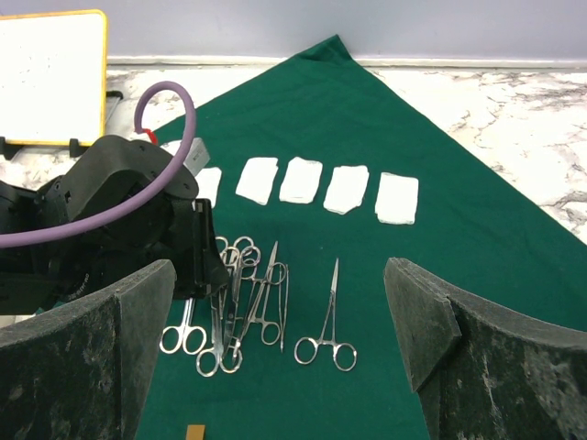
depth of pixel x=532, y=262 39.6 cm.
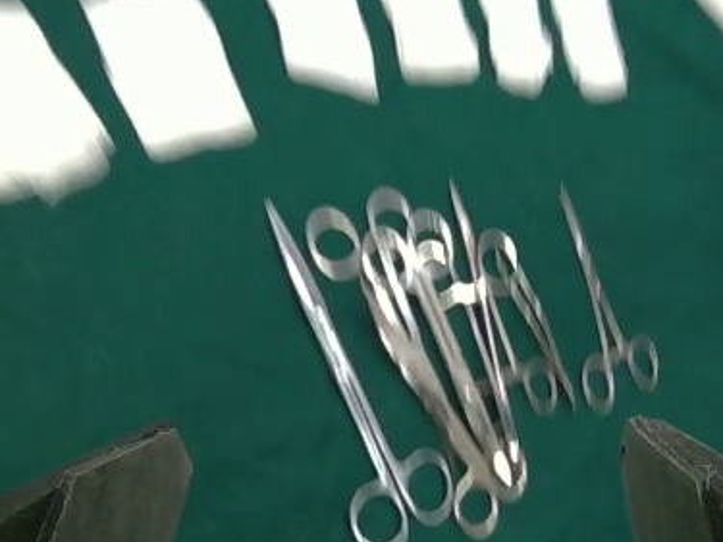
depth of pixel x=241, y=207 33.3 cm.
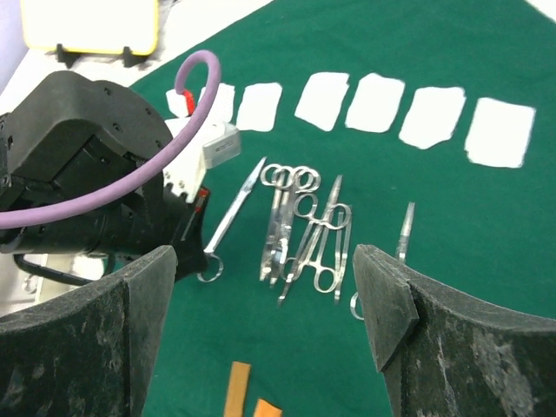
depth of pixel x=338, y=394 30.7 cm.
